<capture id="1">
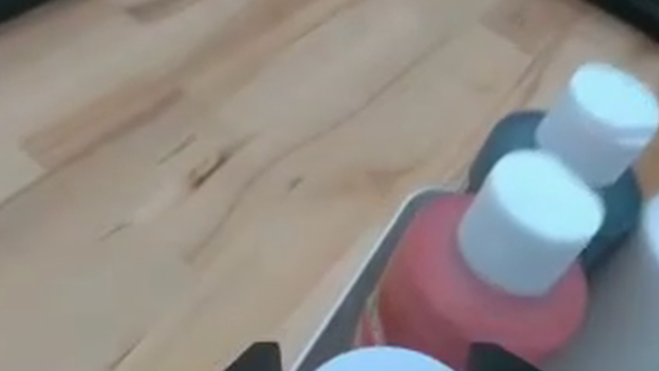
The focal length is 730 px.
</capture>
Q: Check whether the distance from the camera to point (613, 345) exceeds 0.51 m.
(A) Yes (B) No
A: (B)
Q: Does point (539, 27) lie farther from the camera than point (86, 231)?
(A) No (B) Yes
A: (B)
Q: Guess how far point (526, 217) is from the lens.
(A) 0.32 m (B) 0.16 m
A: (B)
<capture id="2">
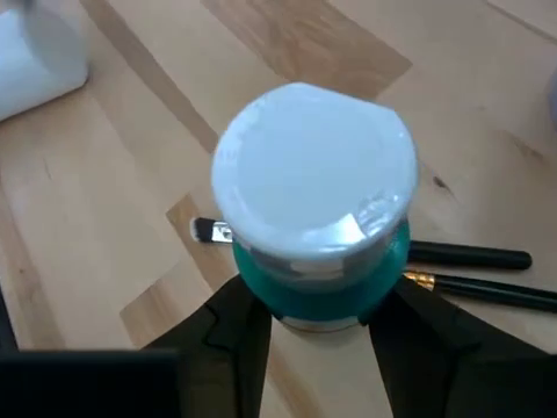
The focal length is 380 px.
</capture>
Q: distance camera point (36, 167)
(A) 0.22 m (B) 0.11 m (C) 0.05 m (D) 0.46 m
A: (A)
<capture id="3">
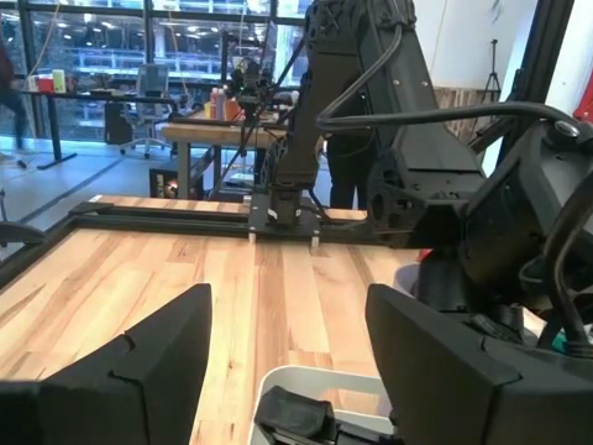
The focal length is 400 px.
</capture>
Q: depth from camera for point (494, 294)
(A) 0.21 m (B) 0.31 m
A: (A)
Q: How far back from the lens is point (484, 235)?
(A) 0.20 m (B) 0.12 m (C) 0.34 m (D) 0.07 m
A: (A)
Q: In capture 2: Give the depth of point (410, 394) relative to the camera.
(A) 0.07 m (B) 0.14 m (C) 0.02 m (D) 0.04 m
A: (A)
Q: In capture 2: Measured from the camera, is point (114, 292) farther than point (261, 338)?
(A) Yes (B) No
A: (A)
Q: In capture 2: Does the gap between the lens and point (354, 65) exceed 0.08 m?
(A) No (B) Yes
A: (B)
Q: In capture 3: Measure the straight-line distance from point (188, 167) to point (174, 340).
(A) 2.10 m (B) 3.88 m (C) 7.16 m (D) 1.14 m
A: (A)
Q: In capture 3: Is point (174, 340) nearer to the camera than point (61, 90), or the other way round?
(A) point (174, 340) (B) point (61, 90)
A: (A)
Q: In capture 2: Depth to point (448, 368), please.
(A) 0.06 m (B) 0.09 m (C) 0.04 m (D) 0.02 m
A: (A)
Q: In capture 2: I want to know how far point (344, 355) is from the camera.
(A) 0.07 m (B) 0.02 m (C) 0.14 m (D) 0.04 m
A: (C)
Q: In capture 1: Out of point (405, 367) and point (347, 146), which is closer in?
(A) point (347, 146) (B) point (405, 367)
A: (B)
